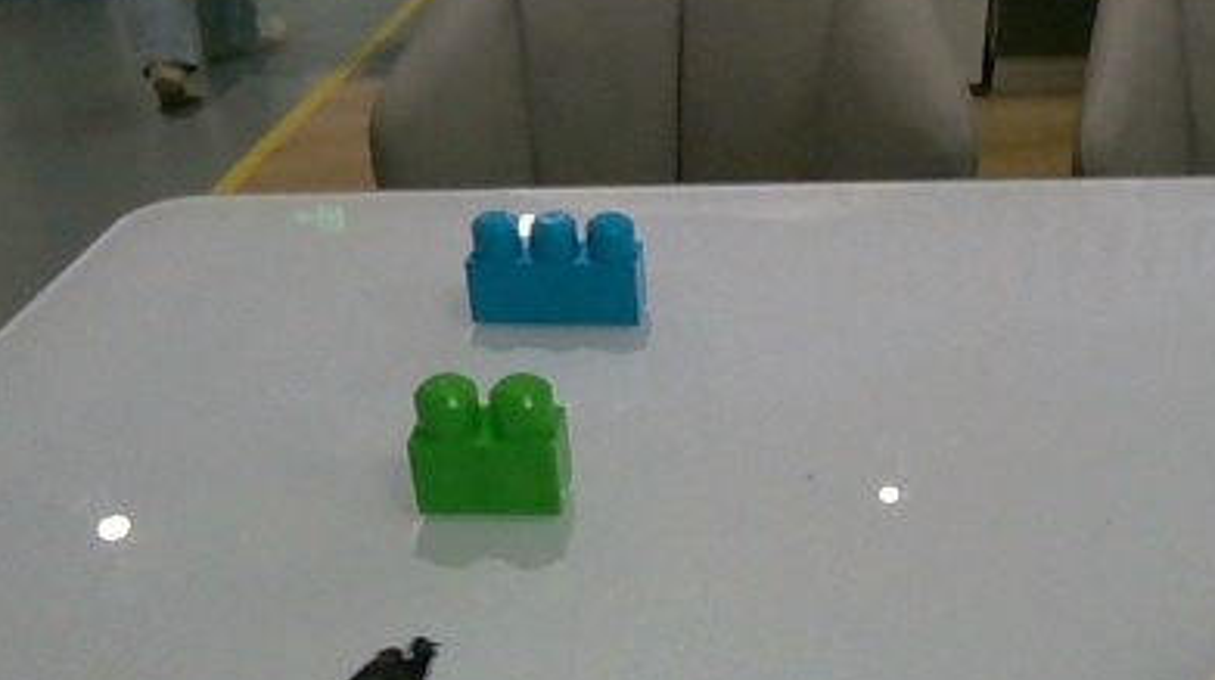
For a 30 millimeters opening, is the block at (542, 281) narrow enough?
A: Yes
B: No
B: No
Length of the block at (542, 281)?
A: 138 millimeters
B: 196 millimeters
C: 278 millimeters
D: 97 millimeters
D: 97 millimeters
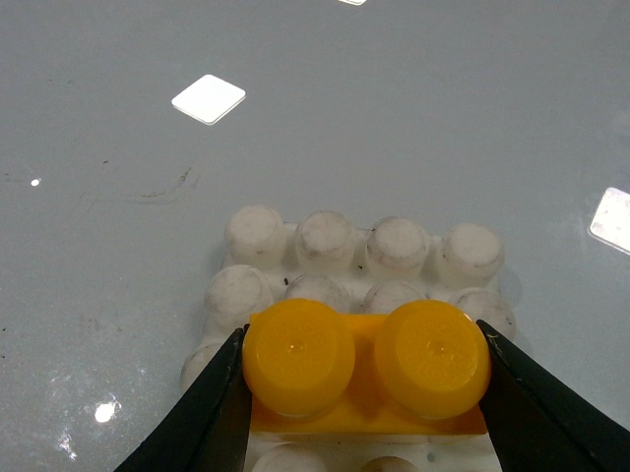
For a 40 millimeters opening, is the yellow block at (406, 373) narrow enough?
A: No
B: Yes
B: Yes
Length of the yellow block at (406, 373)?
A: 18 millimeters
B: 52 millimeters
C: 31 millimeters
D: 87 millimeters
B: 52 millimeters
